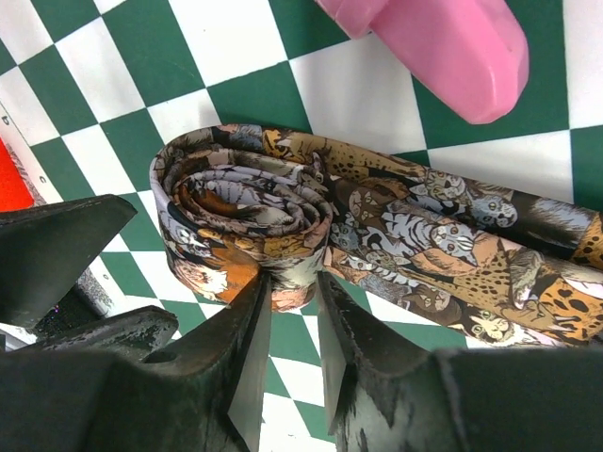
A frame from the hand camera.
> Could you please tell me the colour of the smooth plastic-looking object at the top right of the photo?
It is pink.
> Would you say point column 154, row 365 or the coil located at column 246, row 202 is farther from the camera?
the coil located at column 246, row 202
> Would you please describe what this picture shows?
A dark gripper is at a partly rolled-up strip of fabric printed with cats, with a pink object above it and part of a red object at the left edge.
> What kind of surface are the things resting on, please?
They are on a green and white checkered surface.
